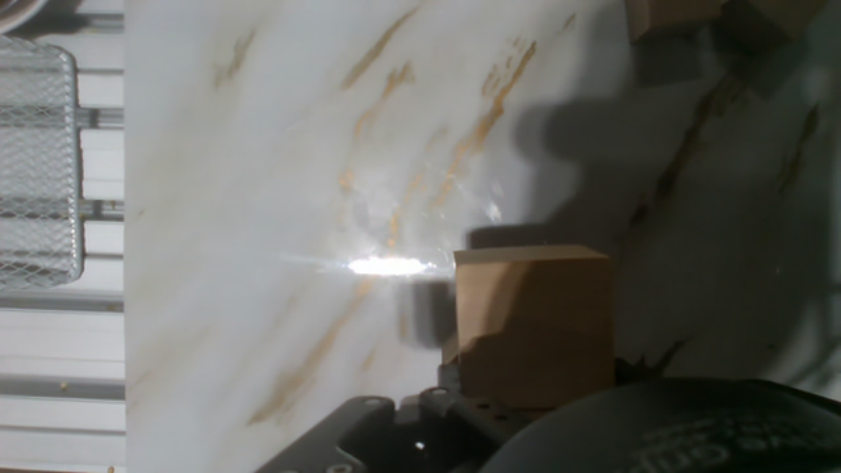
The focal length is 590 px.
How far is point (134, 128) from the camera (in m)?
0.29
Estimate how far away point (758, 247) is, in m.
0.28
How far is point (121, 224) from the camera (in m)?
0.29
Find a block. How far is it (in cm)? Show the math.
Position in the image: (530, 352)
Opposite edges: (457, 328), (613, 328)
Span in pixels = 613 - 457 = 156 px
Physical span ~ 5.0 cm
Depth = focal length * physical span / span in pixels = 590 * 5.0 / 156 = 18.9 cm
